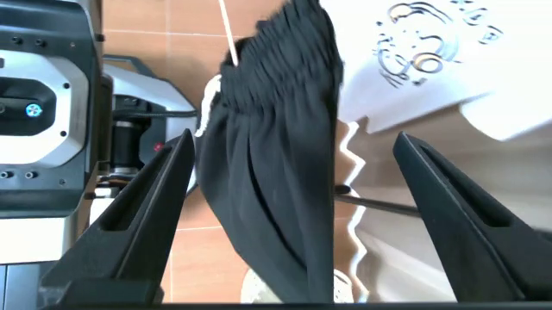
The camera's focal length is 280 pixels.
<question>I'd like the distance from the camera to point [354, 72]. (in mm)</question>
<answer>749</answer>
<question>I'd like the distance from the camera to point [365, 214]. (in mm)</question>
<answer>1257</answer>
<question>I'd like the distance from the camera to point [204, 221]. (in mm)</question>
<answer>1171</answer>
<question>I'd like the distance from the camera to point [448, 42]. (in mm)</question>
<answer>481</answer>
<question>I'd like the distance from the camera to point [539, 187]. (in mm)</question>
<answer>494</answer>
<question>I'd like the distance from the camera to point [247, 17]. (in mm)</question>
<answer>1251</answer>
